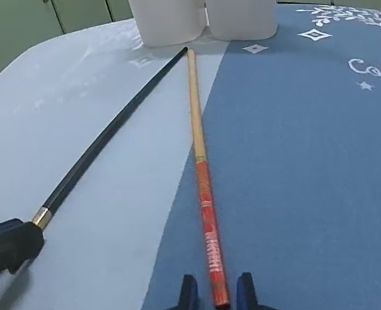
Is the camera more than 280 millimeters away from the spot at pixel <240, 241>?
no
Is the camera more than 300 millimeters away from the spot at pixel <315, 189>?
no
Is the camera more than 300 millimeters away from the red-and-wood chopstick near <208, 198>?
no
